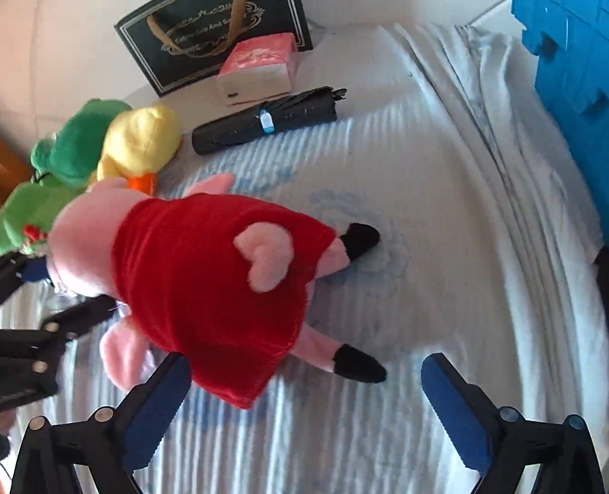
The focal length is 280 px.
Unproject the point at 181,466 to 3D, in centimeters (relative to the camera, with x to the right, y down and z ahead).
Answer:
(-9.5, 16.2, 14.5)

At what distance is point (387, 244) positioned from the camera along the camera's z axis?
0.183 metres

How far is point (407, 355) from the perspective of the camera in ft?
0.486

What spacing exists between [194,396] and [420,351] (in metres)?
0.158

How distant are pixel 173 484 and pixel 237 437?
8.7 cm

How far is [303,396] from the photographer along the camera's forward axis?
0.152m

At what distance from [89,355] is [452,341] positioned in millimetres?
308

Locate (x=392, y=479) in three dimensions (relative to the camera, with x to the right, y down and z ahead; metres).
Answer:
(0.054, 0.141, 0.119)

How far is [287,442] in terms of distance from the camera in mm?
142

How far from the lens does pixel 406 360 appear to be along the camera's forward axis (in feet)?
0.483

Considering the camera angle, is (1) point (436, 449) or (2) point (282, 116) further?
(2) point (282, 116)

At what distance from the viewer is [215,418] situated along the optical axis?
15.6cm

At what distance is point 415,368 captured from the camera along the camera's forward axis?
0.144 meters

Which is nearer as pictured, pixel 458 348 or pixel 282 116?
pixel 458 348

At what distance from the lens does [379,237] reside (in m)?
0.185

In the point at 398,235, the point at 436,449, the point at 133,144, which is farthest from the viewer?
the point at 133,144

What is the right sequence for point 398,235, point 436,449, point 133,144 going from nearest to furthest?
point 436,449 < point 398,235 < point 133,144

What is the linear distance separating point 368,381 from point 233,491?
0.126 m

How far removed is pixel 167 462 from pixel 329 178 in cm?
26.5

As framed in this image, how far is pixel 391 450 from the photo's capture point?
12.7 centimetres

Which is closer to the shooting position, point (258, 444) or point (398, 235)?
point (258, 444)

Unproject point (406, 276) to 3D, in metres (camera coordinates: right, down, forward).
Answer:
(0.065, 0.018, 0.169)

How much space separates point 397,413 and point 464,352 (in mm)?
55
